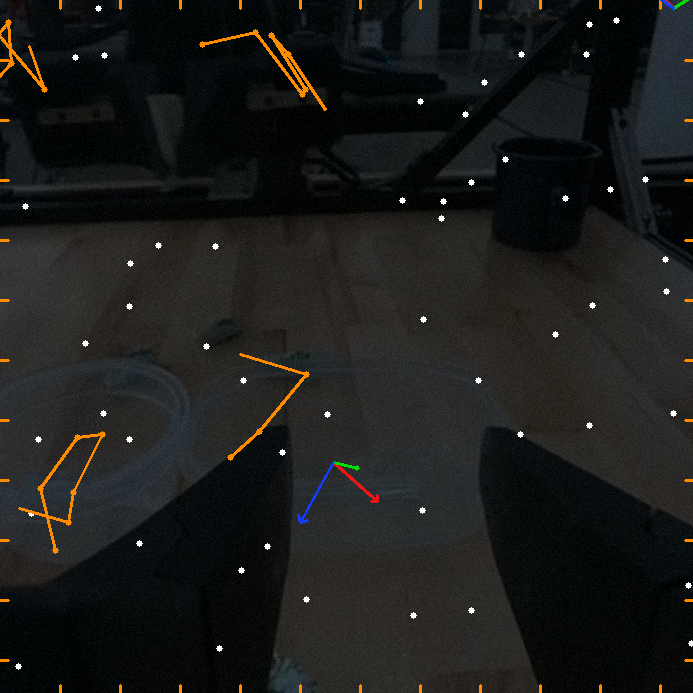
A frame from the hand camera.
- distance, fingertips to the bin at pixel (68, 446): 34.4 cm
